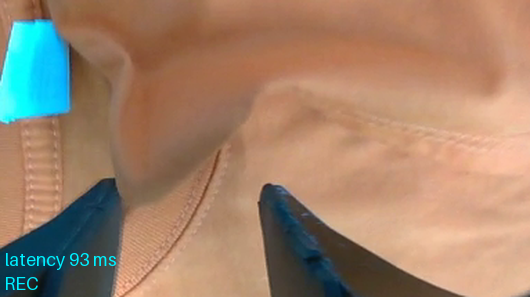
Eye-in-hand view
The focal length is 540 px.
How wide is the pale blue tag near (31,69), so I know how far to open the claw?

1.8 cm

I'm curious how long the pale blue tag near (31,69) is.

2.6 cm

